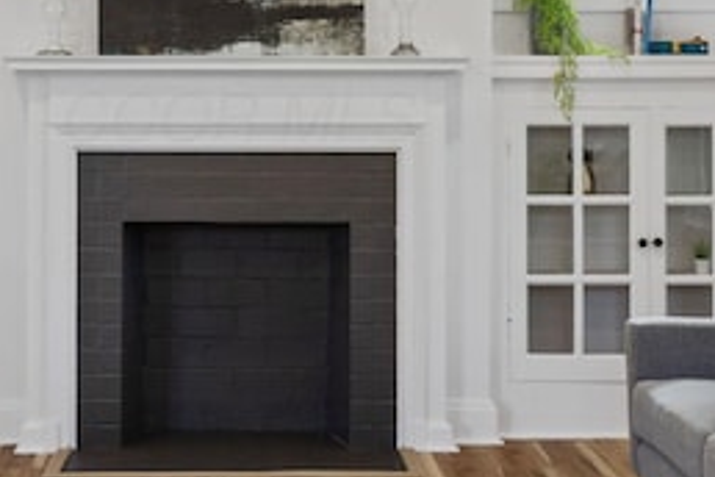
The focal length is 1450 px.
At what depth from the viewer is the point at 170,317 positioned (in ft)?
16.8

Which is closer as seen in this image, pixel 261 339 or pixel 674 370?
pixel 674 370

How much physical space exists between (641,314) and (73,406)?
2.04m

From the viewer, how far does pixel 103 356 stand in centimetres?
491

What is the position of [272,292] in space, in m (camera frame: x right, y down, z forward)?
(-0.30, 0.19, 5.12)

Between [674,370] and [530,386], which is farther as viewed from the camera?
[530,386]

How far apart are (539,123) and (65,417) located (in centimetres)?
195

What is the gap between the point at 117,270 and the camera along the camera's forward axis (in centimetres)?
490

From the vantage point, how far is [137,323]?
5.09 meters

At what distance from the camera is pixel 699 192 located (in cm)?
533

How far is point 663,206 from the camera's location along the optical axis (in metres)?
5.30

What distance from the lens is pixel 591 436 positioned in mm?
5324

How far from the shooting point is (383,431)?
16.4 ft

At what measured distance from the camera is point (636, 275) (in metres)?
5.31

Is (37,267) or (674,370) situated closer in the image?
(674,370)

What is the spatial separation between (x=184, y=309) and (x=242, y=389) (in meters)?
0.35

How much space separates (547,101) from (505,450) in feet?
4.02

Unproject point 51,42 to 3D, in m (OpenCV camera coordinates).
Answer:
(-1.05, -0.67, 4.88)

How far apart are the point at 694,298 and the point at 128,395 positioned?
2057 mm

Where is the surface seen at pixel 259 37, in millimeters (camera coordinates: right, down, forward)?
(-336, -688, 4933)

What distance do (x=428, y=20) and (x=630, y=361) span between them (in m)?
1.55
